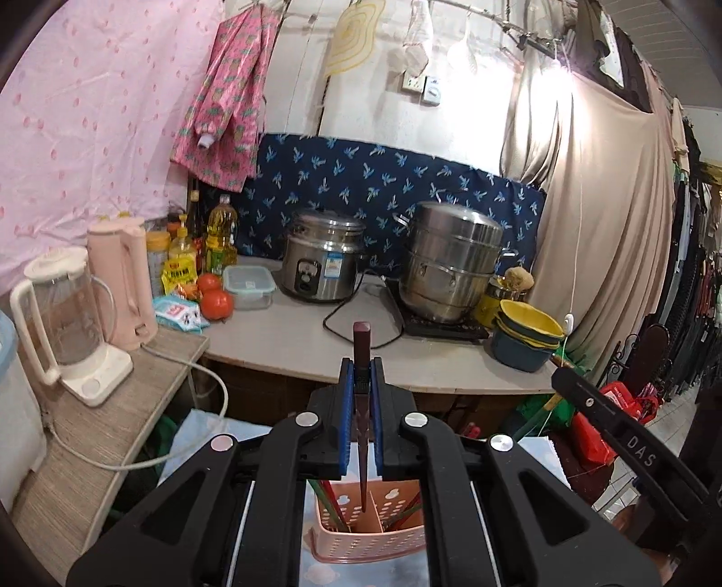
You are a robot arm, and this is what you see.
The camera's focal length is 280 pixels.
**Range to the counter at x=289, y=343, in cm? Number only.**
62.7

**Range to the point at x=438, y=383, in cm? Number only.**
59.7

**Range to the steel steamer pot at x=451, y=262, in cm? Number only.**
70.4

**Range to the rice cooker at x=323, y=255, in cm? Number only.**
76.8

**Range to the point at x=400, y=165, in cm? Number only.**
94.0

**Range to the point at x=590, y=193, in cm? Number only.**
78.3

